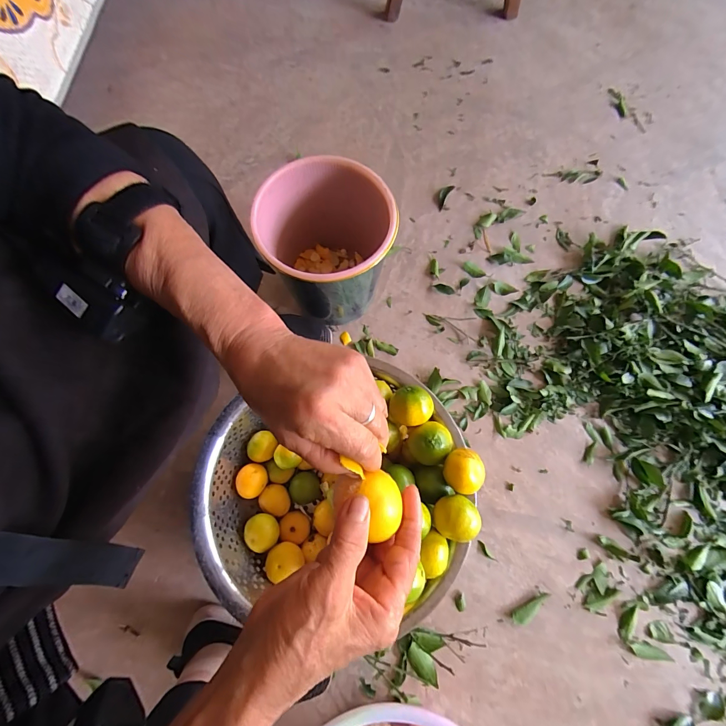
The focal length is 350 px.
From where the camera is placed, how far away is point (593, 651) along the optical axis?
1.927 feet

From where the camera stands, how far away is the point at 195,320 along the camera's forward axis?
227 mm

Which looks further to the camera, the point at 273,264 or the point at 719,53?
the point at 719,53

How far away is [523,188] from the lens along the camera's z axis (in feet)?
2.745

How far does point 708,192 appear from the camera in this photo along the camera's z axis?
83.2 cm

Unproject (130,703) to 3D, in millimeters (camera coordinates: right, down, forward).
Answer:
(-140, 204, 209)

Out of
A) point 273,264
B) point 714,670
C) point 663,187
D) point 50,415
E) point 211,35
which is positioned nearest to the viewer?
point 50,415

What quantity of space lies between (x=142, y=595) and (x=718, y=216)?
1.423m

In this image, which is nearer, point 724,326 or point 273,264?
point 273,264

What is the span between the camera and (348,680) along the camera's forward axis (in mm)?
561

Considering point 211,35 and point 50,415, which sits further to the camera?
point 211,35

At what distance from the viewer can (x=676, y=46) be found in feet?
3.232

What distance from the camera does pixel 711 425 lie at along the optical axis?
2.179 ft

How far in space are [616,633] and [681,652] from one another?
104 mm

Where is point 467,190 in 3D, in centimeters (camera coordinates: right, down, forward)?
(24.8, -41.0, 82.9)

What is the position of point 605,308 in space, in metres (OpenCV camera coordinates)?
(0.520, -0.117, 0.745)

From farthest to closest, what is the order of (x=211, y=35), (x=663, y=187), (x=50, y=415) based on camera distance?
1. (x=211, y=35)
2. (x=663, y=187)
3. (x=50, y=415)

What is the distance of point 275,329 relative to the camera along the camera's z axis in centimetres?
23.5

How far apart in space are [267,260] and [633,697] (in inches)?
35.60

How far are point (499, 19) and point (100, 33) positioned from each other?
1.091 m

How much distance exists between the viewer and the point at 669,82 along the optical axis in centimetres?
96.1

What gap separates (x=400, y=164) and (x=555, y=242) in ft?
1.329

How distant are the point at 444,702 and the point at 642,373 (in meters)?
0.687
